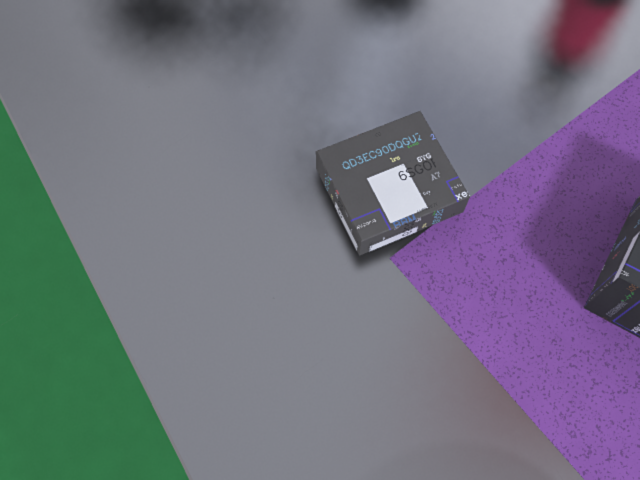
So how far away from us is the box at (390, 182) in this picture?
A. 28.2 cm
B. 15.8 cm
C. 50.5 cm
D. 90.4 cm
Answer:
C. 50.5 cm
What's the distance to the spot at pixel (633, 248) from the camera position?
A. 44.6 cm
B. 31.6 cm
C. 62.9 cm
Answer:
A. 44.6 cm
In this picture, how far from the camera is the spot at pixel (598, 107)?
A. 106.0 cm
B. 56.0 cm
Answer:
B. 56.0 cm
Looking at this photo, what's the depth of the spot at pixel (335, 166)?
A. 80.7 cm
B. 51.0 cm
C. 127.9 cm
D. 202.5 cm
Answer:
B. 51.0 cm
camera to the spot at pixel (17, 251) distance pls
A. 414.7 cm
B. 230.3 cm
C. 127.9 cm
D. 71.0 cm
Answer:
C. 127.9 cm
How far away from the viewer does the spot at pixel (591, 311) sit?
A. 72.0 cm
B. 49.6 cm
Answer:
B. 49.6 cm
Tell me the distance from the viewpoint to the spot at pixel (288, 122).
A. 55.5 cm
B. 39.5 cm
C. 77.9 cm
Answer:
A. 55.5 cm
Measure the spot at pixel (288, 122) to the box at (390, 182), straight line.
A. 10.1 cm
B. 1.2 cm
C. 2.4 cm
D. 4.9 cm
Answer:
A. 10.1 cm
